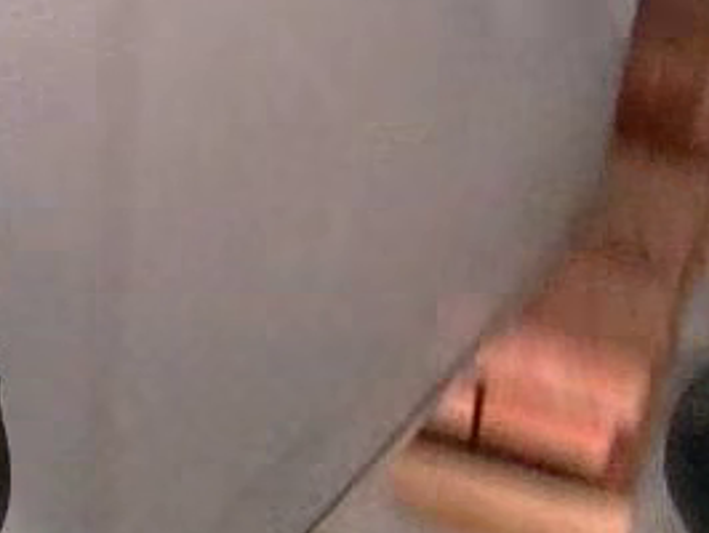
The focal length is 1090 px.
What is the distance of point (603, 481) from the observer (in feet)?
2.571

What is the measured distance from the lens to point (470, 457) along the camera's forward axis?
79.9 cm

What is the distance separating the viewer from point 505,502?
2.597 feet

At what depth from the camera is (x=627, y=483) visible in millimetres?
778
